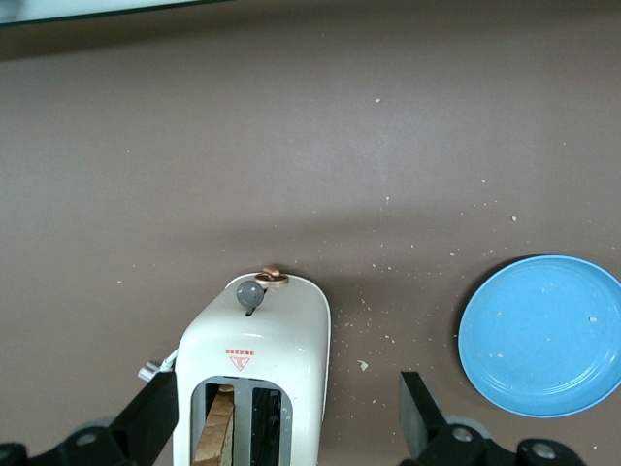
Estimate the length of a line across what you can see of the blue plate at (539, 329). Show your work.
Physical span ≈ 19.6 cm
Edges: (539, 256), (539, 416)
Span in pixels = 416 - 256 = 160 px
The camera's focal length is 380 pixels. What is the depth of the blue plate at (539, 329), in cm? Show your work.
Distance = focal length · physical span / span in pixels = 380 · 19.6 / 160 = 46.6 cm
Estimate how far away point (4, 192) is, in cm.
47.8
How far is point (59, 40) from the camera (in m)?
0.444
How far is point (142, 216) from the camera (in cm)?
47.0
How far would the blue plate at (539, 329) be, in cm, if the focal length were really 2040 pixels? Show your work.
Distance = focal length · physical span / span in pixels = 2040 · 19.6 / 160 = 249.9 cm
